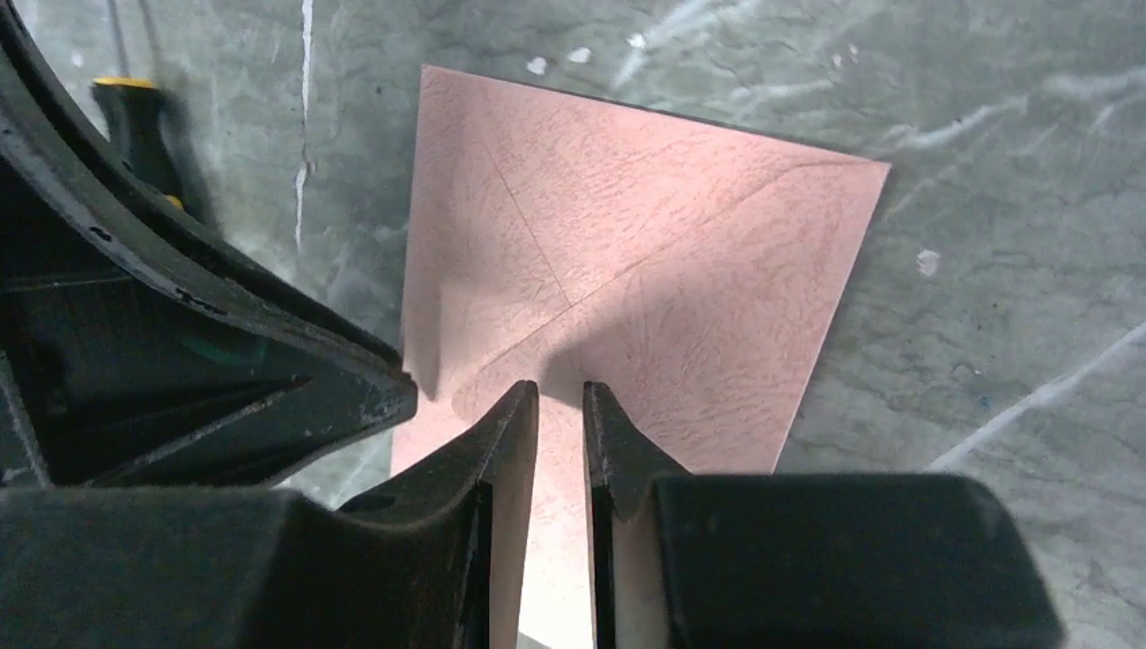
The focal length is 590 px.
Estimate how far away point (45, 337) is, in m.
0.098
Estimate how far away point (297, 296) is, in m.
0.145
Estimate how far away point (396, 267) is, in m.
0.168
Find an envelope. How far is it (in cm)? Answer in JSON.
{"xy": [634, 244], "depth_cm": 13.7}
